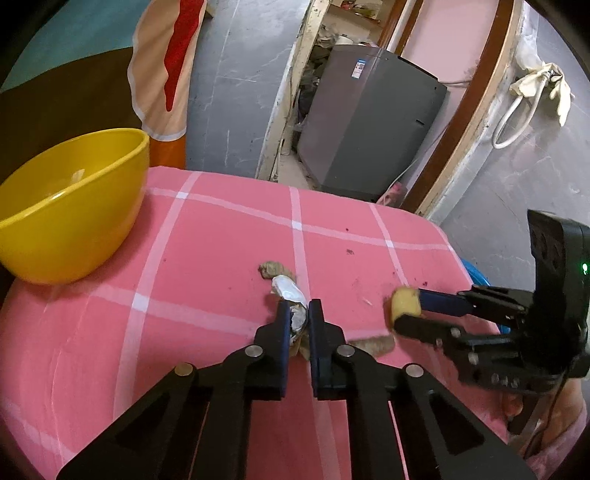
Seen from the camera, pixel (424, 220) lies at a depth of 0.289 m.
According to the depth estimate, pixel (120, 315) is 0.093 m from the camera.
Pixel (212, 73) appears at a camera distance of 0.374 m.
